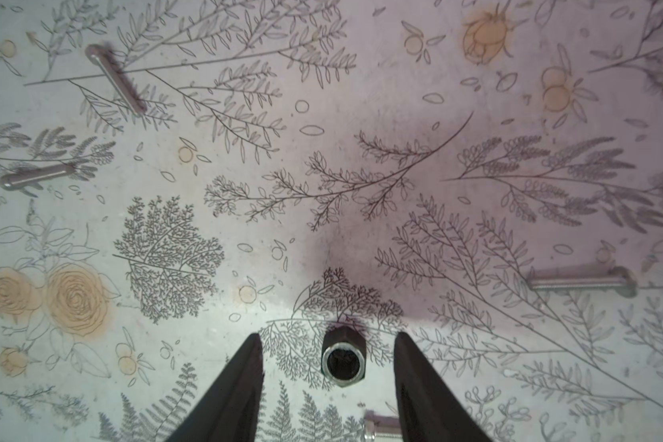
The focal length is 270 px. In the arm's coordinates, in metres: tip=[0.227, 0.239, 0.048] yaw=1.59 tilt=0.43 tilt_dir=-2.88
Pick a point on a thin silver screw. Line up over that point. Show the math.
Thin silver screw: at (95, 52)
Where the gripper would land: (338, 304)
Offset right in the picture ~ -0.115 m
Offset up in the picture ~ 0.112 m
Picture right, in the arm's axes = (cos(yaw), sin(yaw)) = (cos(1.59), sin(1.59)) = (-0.019, 1.000)
Picture up, in the arm's axes = (-sin(yaw), cos(yaw)) = (-1.000, -0.019)
Move = offset right * picture right + offset up * picture up = -0.115 * (-0.019, 1.000) + 0.112 * (-1.000, -0.019) = (-0.110, -0.117) m
Target = tip + move = (0.227, 0.239) + (-0.110, -0.117) = (0.117, 0.122) m
Distance to move = sqrt((-0.110)**2 + (-0.117)**2) = 0.161 m
Lined up to begin with (within 0.02 m)? 0.161 >= 0.02, so no
